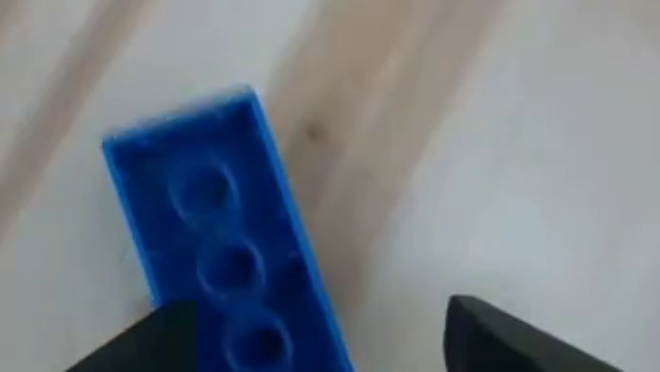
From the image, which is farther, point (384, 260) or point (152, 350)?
point (384, 260)

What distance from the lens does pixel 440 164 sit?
0.477 ft

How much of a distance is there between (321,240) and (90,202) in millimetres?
54

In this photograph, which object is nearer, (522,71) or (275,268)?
(275,268)

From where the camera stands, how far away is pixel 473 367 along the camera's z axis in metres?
0.09

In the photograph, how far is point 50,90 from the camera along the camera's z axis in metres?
0.14

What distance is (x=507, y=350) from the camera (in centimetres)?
8.5

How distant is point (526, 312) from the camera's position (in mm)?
144

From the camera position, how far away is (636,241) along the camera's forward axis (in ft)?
0.49

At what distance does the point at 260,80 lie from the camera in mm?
142

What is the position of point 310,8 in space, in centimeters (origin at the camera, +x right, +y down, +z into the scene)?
(-0.5, -4.1, 14.5)

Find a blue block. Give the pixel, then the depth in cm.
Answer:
[230, 264], 11.6 cm

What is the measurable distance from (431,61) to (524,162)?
0.03 meters

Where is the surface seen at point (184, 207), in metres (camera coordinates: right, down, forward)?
(-0.028, 0.004, 0.117)

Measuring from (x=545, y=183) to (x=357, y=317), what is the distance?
0.175 feet

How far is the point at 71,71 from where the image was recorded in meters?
0.14

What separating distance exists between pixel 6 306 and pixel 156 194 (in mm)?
50

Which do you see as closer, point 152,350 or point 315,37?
point 152,350
